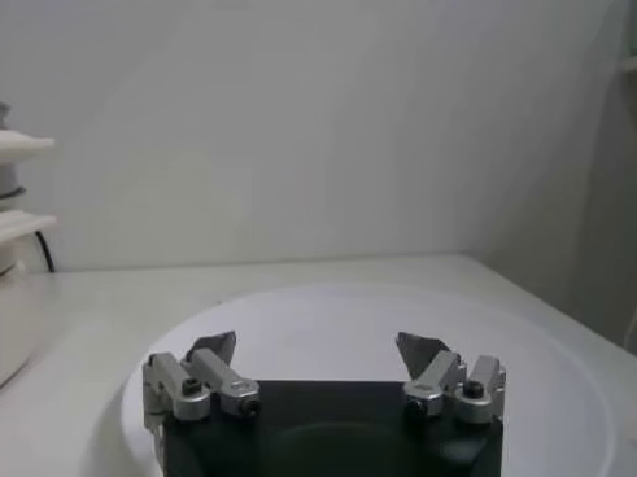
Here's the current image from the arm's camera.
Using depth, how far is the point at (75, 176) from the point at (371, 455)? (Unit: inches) 23.9
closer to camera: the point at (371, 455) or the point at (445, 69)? point at (371, 455)
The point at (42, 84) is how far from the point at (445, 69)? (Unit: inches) 22.1
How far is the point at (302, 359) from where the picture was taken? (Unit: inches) 14.3
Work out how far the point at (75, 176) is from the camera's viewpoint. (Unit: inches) 23.1
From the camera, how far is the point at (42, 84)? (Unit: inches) 22.0
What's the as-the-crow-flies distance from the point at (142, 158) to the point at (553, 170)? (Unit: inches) 24.4
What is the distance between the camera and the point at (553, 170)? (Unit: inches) 26.5
